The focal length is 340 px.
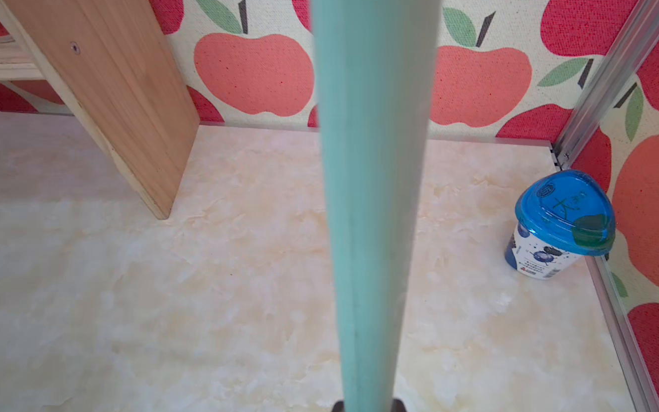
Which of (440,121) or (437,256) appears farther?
(440,121)

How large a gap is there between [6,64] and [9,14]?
2.03 inches

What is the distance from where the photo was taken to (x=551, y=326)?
362 millimetres

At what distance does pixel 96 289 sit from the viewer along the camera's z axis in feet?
1.422

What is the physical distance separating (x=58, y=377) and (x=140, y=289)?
0.107 meters

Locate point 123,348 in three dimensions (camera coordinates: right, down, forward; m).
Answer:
(-0.224, 0.149, 0.387)

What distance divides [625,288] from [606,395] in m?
0.167

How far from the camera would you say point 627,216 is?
42.2 cm

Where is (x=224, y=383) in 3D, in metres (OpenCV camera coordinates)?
(-0.108, 0.176, 0.356)

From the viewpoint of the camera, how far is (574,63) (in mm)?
474

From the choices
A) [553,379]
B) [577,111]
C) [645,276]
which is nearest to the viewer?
[553,379]

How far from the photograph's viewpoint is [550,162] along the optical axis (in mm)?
528

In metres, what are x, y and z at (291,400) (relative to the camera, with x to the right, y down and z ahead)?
(-0.037, 0.188, 0.341)

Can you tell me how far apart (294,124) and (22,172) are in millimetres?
410

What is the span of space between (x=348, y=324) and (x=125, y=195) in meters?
0.549

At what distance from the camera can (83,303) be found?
424 millimetres

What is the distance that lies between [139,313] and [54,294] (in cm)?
11.1

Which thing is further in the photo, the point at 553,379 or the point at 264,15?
the point at 264,15

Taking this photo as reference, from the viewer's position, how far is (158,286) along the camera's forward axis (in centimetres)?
43.0

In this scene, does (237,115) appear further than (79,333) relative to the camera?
Yes

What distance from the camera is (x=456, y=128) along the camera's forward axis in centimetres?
57.7

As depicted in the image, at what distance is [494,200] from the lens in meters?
0.483

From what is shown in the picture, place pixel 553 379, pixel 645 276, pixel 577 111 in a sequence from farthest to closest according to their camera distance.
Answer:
pixel 577 111, pixel 645 276, pixel 553 379
